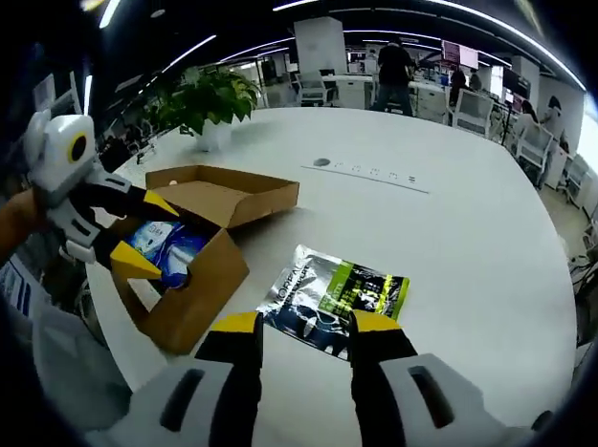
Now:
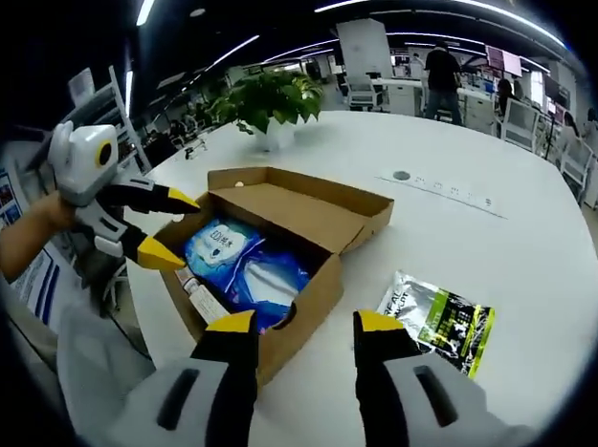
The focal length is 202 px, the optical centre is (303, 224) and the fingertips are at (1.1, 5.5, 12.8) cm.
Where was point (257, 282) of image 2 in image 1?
[176, 261]
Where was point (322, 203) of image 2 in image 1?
[230, 191]
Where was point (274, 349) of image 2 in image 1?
[181, 309]
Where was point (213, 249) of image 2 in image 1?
[149, 240]
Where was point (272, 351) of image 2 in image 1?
[180, 310]
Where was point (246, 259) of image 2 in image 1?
[169, 244]
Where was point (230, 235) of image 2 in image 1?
[161, 226]
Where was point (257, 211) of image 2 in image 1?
[178, 202]
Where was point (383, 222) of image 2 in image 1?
[284, 202]
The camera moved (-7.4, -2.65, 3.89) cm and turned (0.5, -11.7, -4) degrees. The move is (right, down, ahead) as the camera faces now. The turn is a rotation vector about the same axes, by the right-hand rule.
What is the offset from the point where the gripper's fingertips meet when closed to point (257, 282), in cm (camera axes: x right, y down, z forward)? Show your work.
Same point in image 1: (176, 261)
Lens distortion: too large to triangulate
Estimated depth ≈ 22.8 cm
Right of the camera ≈ -5.5 cm
Down from the camera ≈ 6.8 cm
From the fingertips = (right, down, depth) - fingertips = (-5.5, 6.8, 22.8) - (1.1, 5.5, 12.8) = (-6.6, 1.3, 10.0) cm
Is that point where the fingertips would close? no
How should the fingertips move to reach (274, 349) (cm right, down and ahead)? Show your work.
Same point in image 1: (181, 309)
Lens distortion: noticeable, but triangulation still works here
Without the rotation = (181, 309) rotated by (-0.5, 11.7, 4) degrees = (226, 296)
Parallax in y = 296 - 349 = -53 px
Pixels from centre = 296 - 224 = 72 px
Depth = (focal length · move down - pixels from centre · move ahead) / parallax = (202 · (-2.65) - 72 · 3.89) / (-53) = (-535.3 - 280.08) / (-53) = -815.38 / (-53) = 15.4 cm
Right of the camera ≈ -2.7 cm
Down from the camera ≈ 11.1 cm
From the fingertips = (right, down, depth) - fingertips = (-2.7, 11.1, 15.4) - (1.1, 5.5, 12.8) = (-3.8, 5.6, 2.6) cm
Is that point where the fingertips would close? no
